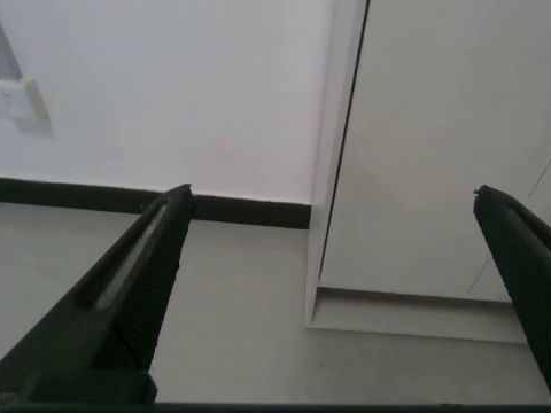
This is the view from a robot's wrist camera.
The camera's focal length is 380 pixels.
Query: Depth estimate for the spot at pixel (365, 94), please.
Result: From the lens, the spot at pixel (365, 94) is about 26.5 centimeters away.
Query: Depth estimate for the spot at pixel (537, 73), please.
Result: From the lens, the spot at pixel (537, 73) is about 24.6 centimeters away.
Query: Depth estimate for the spot at pixel (305, 391), please.
Result: From the lens, the spot at pixel (305, 391) is about 43.3 centimeters away.
